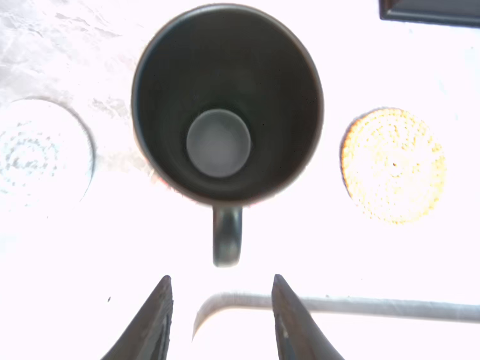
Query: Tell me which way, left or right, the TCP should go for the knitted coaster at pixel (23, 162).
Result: Left.
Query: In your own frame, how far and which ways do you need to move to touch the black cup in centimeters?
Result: Right by 0.5 centimetres, up by 4.9 centimetres and forward by 12.3 centimetres.
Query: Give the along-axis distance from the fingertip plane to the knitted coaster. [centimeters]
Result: 10.4 centimetres.
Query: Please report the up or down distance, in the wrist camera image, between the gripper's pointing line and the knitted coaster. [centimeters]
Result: Up by 0.8 centimetres.
